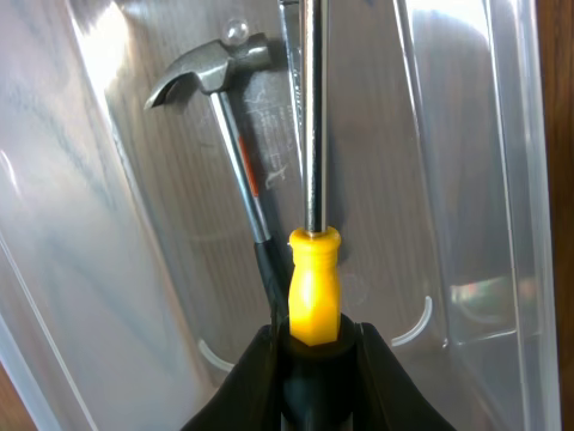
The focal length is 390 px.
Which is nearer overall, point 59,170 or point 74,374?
point 59,170

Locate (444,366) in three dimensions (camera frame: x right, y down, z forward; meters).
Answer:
(0.102, 0.098, 0.243)

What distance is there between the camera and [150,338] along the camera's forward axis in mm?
254

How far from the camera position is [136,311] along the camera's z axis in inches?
9.80

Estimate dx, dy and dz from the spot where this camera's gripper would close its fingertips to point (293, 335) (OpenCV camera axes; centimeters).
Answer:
(-0.4, -0.8, -0.9)

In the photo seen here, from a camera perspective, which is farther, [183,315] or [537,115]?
[183,315]

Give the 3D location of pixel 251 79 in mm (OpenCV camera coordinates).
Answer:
(-18, -70, 202)

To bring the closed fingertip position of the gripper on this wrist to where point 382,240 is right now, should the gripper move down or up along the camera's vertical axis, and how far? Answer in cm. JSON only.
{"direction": "up", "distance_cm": 2.0}

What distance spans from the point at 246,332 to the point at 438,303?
120mm

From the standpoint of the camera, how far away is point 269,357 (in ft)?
0.264

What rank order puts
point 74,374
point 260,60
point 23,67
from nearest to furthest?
point 260,60
point 23,67
point 74,374

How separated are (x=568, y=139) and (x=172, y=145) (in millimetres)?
214

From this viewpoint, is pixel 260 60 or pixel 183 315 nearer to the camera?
pixel 260 60

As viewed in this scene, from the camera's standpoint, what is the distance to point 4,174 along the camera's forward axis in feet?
0.752

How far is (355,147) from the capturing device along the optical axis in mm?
208

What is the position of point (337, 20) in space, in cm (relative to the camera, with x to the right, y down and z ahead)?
(2.6, -9.7, 19.0)

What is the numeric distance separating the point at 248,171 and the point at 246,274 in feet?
0.210

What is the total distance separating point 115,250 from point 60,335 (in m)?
0.075

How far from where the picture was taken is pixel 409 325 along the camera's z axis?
237mm

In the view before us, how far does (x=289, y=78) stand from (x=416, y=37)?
0.219ft

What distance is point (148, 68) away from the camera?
205 mm

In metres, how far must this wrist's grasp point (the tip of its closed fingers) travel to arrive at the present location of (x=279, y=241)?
0.133

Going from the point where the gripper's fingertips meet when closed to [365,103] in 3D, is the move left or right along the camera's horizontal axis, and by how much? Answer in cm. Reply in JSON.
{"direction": "right", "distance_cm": 3.5}

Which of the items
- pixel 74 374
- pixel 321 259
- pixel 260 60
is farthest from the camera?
pixel 74 374

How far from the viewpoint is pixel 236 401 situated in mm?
63

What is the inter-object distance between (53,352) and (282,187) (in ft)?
0.622

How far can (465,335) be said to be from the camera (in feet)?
0.774
